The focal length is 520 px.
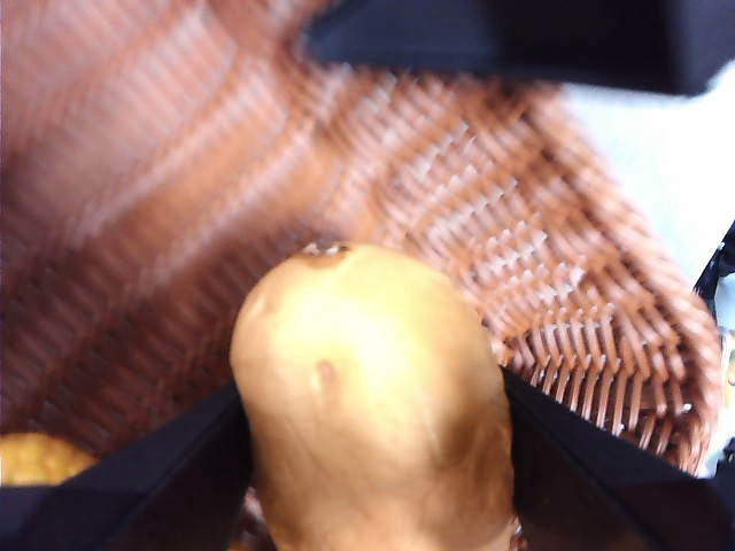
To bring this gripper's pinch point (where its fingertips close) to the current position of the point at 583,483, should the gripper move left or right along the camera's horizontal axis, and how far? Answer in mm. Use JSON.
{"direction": "right", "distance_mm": 33}

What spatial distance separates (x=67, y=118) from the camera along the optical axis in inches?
6.25

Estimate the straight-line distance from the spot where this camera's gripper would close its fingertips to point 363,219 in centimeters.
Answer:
8.9

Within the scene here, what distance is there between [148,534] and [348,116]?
14.6cm

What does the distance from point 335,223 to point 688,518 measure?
0.525 feet

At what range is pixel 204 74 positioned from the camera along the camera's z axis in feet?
0.570

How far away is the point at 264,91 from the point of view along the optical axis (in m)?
0.181

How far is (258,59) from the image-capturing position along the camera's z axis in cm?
17.6

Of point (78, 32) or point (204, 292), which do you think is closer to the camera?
point (78, 32)

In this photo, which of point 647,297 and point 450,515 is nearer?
point 450,515

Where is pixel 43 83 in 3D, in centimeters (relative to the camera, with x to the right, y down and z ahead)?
(-9.8, -5.7, 15.3)

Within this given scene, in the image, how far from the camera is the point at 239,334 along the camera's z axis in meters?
0.102

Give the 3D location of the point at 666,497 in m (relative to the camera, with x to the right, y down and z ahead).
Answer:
(0.036, 0.028, 0.065)

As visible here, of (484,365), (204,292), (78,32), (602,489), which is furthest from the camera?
(204,292)

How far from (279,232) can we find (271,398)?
0.366 feet

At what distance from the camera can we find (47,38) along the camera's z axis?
151 millimetres

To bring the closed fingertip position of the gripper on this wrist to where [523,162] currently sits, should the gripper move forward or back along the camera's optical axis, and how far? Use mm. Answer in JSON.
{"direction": "forward", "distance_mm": 40}

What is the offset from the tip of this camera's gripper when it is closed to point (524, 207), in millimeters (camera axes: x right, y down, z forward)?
(53, -52, 53)

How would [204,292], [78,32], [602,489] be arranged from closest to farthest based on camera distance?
[602,489], [78,32], [204,292]

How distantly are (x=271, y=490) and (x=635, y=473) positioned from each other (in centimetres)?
6.5

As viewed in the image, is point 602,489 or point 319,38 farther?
point 319,38

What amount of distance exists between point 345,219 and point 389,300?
114 millimetres

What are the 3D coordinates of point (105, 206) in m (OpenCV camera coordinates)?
(-0.087, -0.023, 0.169)

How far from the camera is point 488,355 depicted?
0.108 metres

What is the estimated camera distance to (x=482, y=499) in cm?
9.8

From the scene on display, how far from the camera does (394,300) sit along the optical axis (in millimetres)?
96

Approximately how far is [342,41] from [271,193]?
0.060 meters
